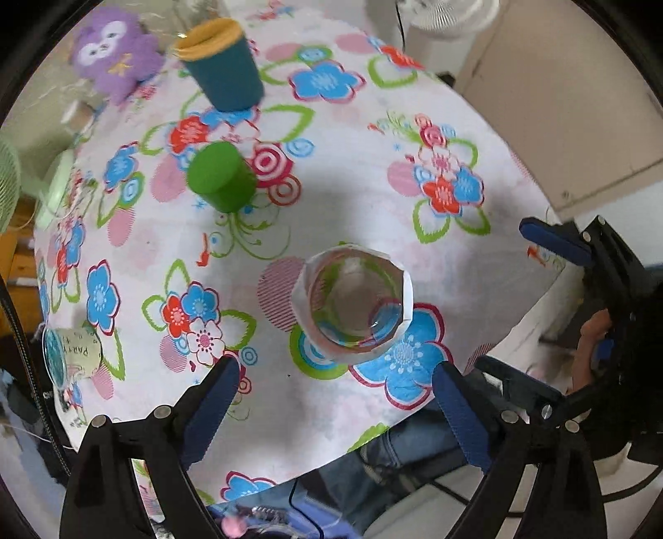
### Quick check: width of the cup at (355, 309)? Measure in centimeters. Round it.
7 cm

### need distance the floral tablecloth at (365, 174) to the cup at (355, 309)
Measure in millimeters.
134 mm

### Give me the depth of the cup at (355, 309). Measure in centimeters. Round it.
13 cm

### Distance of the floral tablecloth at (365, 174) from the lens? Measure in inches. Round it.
8 in

